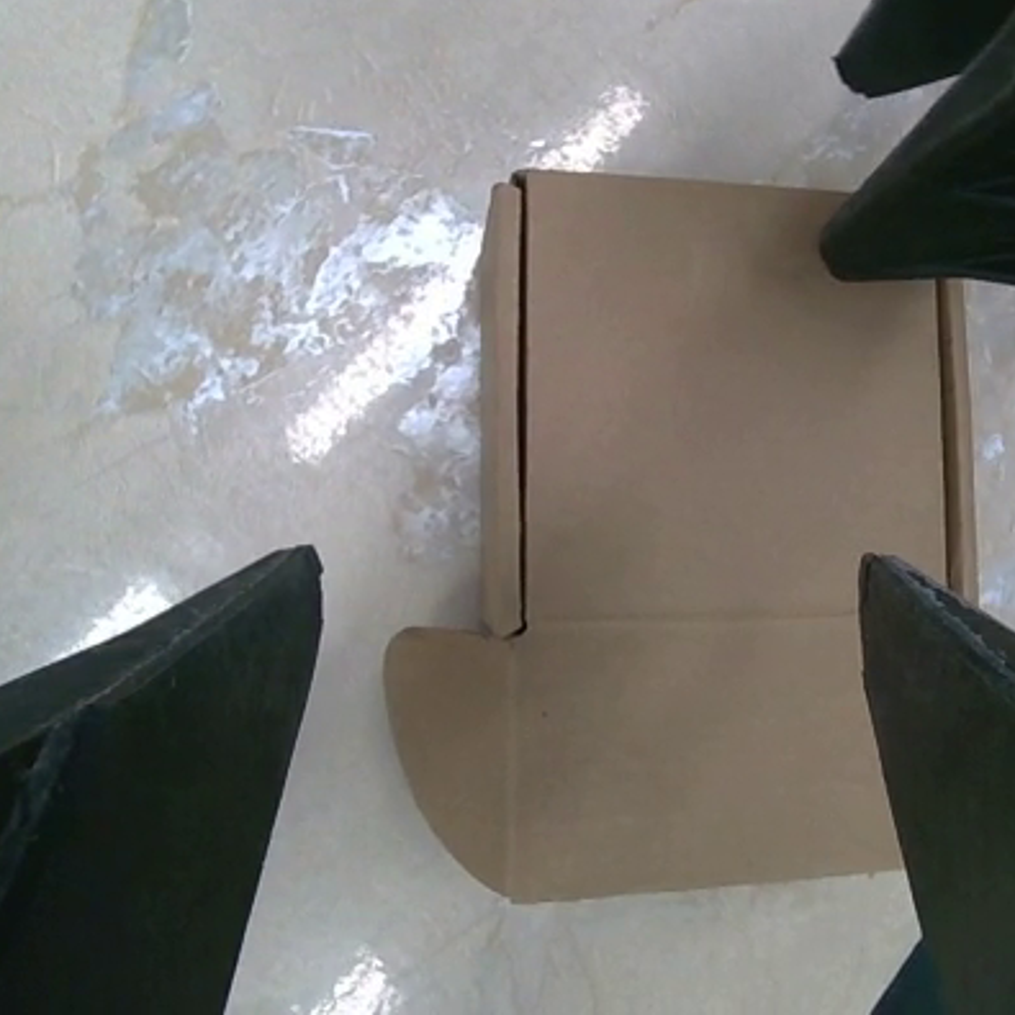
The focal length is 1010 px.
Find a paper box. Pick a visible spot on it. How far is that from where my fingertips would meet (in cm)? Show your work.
Where the fingertips would meet: pixel (585, 572), depth ≈ 14.8 cm
Paper box: pixel (702, 479), depth ≈ 22.6 cm
Ahead = object depth - fingertip depth = 22.6 - 14.8 = 7.8 cm
Right of the fingertips ≈ 2.2 cm
Down from the fingertips ≈ -0.8 cm
Straight-line distance = sqrt(ahead^2 + right^2 + down^2) = sqrt(7.8^2 + 2.2^2 + (-0.8)^2) = 8.1 cm
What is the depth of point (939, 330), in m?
0.244
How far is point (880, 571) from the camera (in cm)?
13.7
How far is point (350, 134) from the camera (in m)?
0.276
